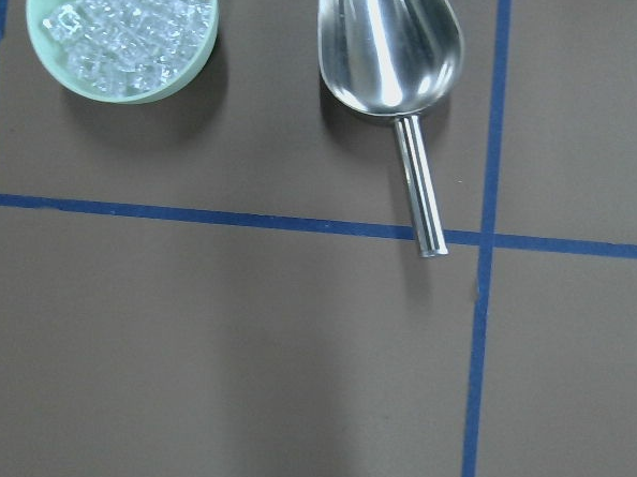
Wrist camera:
(1) What's the z-distance of the spot at <126, 397> from the camera in cm?
Solution: 38.8 cm.
(2) What distance is the spot at <1, 146> from the camera at in cm?
Solution: 40.1 cm.
(3) Need depth of the spot at <226, 166> from the camera. In cm, please.
Solution: 38.4 cm.
(4) What is the Euclidean distance between the spot at <19, 236> and the spot at <226, 166> in cm?
Solution: 17.8 cm.
(5) Please give distance of the spot at <1, 146> from the spot at <254, 162>. In cm, please.
Solution: 21.0 cm.
(6) Let me know the depth of the spot at <19, 236>. In cm, please.
Solution: 39.8 cm.
(7) From the spot at <56, 236>, how far is the spot at <126, 397> in cm?
Solution: 13.9 cm.
